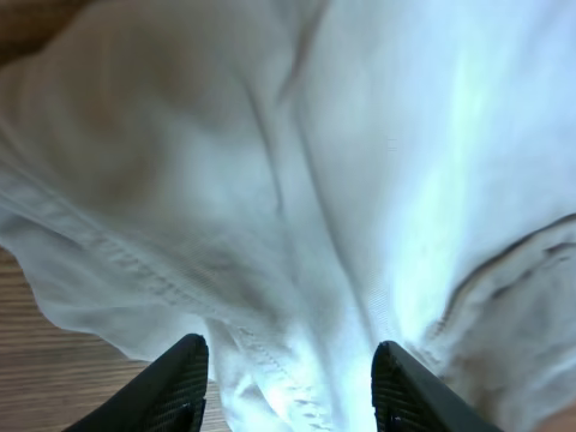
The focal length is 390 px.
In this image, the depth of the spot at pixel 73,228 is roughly 13.7 cm.
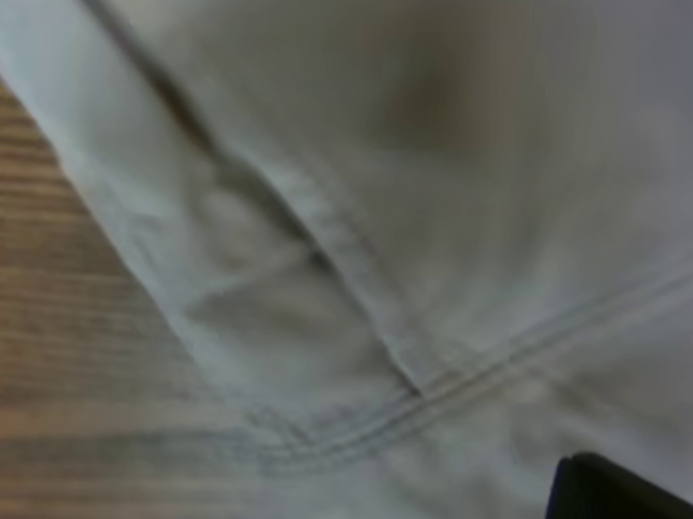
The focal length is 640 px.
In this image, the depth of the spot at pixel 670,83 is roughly 11.6 cm.
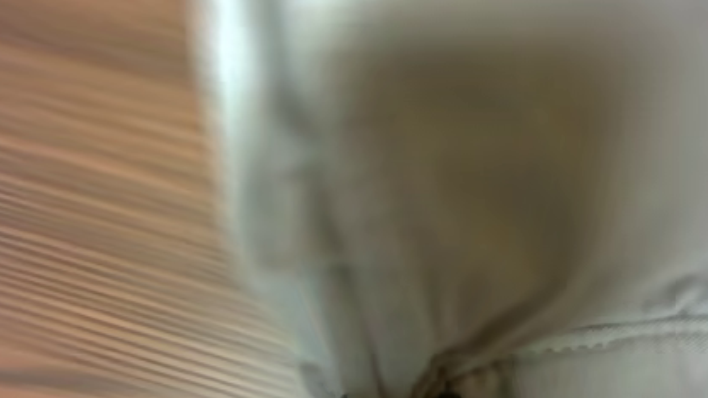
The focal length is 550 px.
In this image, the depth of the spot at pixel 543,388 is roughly 12.7 cm.
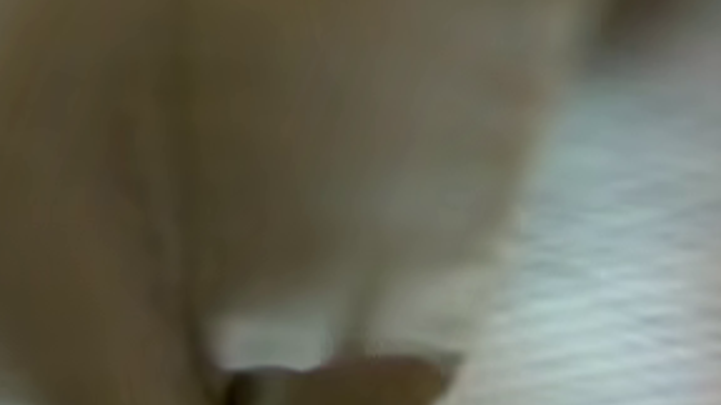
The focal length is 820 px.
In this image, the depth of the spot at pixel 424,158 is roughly 7.3 cm.
